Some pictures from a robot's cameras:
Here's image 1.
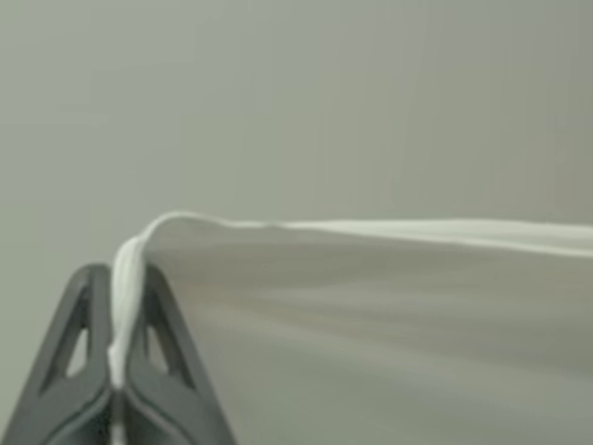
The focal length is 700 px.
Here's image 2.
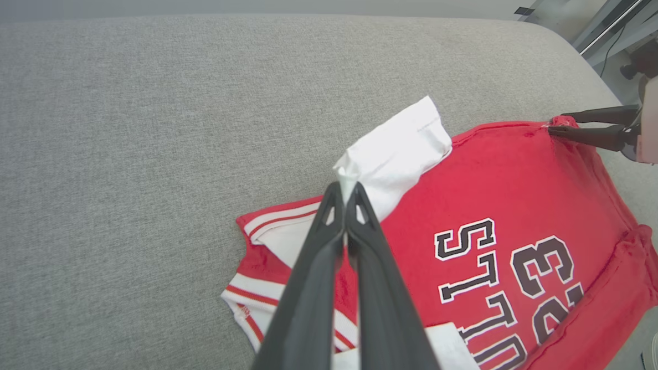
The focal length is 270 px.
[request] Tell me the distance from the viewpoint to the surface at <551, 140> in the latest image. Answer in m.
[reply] Its depth is about 0.313 metres.
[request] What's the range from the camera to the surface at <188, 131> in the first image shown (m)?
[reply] Approximately 0.385 metres.
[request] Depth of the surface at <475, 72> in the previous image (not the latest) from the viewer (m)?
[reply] 0.431 metres from the camera.
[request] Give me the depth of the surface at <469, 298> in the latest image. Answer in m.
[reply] Roughly 0.212 metres.
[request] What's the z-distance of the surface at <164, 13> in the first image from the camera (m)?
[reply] That's 0.378 metres.
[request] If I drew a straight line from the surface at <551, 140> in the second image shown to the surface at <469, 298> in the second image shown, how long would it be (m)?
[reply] I'd say 0.236 metres.
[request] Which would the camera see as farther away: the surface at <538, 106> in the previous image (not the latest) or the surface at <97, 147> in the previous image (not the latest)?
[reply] The surface at <538, 106> in the previous image (not the latest) is further.
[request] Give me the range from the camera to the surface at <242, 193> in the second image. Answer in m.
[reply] The surface at <242, 193> in the second image sits about 0.200 metres away.
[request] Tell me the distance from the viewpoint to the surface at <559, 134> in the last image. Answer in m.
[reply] Estimated at 0.313 metres.
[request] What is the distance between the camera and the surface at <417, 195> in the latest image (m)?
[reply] 0.231 metres.
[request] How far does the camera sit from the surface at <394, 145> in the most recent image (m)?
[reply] Roughly 0.119 metres.
